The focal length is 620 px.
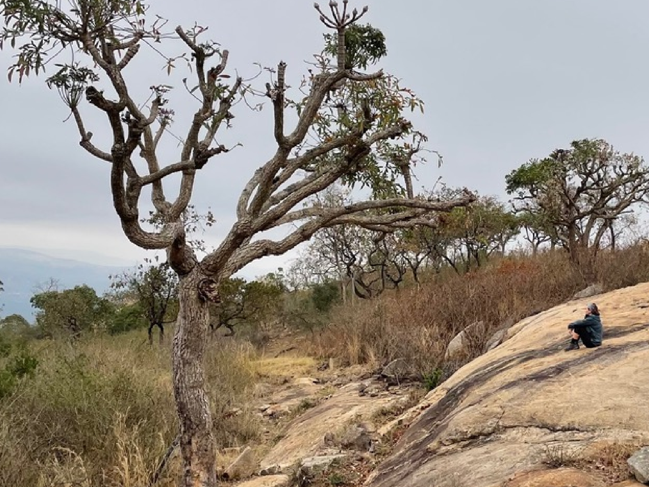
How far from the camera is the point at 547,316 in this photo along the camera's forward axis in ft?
31.8

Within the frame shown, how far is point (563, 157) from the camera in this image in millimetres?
17757

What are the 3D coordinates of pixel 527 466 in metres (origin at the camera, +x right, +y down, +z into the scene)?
(1.55, 1.72, 4.63)

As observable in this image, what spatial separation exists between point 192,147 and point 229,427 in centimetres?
638

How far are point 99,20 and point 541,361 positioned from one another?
5537 mm

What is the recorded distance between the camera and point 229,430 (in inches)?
415

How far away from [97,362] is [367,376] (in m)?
4.84

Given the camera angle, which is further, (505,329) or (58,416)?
(505,329)

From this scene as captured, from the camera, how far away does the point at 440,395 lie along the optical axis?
811 centimetres

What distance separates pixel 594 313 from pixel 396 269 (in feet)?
68.4

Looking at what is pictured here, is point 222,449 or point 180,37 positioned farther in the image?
point 222,449

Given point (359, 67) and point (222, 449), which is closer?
point (359, 67)

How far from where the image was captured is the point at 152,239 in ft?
16.1

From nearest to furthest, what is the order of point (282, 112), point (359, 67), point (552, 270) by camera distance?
point (282, 112), point (359, 67), point (552, 270)

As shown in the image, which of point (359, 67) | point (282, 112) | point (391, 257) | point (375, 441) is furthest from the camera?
point (391, 257)

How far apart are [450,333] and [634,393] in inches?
290

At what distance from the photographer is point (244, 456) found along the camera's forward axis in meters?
8.36

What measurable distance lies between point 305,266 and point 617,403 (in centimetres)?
3111

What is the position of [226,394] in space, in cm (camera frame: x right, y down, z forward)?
(-172, 279, 1224)

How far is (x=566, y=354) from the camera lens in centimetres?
695

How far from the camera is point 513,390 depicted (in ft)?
20.7

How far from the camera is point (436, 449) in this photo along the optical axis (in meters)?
5.94

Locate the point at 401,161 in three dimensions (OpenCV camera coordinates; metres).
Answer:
(0.75, -0.78, 5.95)
